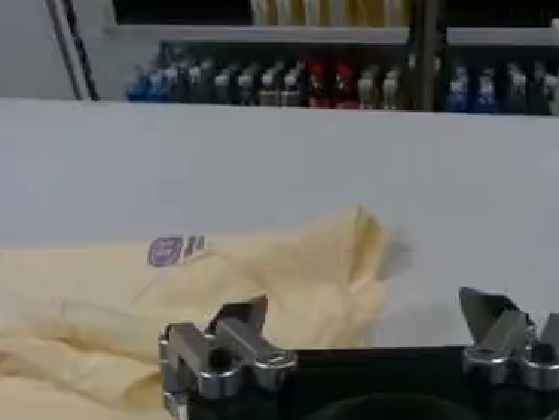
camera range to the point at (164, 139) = 59.9 cm
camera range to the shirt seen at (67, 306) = 36.5 cm
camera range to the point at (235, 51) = 163.8 cm
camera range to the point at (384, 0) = 124.1 cm
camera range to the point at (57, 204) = 49.0 cm
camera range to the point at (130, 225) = 44.6 cm
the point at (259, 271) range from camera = 37.1 cm
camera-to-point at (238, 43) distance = 163.5 cm
